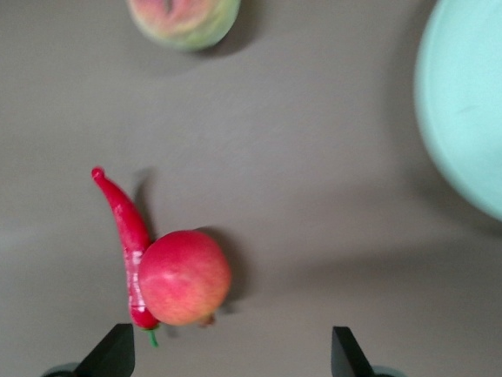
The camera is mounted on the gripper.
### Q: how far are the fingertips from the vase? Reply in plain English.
I can't answer that: there isn't a vase in the photo.

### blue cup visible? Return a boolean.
False

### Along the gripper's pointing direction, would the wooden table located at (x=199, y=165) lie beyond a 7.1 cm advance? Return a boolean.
The camera can't see the wooden table from here.

### Locate the pomegranate with one point.
(x=185, y=276)

